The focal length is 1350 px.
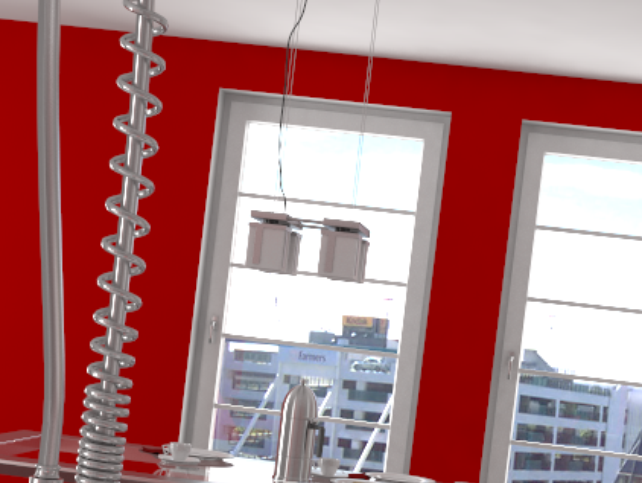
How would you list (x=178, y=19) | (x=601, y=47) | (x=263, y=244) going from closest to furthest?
(x=263, y=244) → (x=601, y=47) → (x=178, y=19)

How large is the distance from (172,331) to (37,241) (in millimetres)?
712

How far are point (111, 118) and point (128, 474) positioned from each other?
2.74 metres

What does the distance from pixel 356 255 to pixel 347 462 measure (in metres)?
2.32

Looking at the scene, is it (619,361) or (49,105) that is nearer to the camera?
(49,105)

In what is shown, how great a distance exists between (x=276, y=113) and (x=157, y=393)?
1318mm

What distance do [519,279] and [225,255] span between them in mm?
1281

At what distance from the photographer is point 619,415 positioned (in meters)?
5.67

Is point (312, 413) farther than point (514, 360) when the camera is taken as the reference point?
No

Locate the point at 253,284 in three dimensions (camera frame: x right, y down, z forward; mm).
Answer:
(-294, 188, 5928)

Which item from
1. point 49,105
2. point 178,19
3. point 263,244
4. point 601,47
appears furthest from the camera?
point 178,19

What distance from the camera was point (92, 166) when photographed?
5.93 meters

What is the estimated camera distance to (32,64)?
6.01m

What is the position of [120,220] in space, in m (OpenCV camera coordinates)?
(-0.15, -0.01, 1.01)

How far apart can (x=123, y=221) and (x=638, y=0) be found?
3661 millimetres

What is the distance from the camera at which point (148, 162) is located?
19.4ft

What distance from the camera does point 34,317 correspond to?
233 inches

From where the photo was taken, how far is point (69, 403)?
5.87 metres

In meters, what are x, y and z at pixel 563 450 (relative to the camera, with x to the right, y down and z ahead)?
(1.04, 0.89, 5.68)

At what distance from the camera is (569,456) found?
5684 millimetres

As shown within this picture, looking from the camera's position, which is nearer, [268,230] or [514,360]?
[268,230]

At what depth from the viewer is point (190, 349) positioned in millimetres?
5842

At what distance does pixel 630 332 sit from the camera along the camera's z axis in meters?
5.69
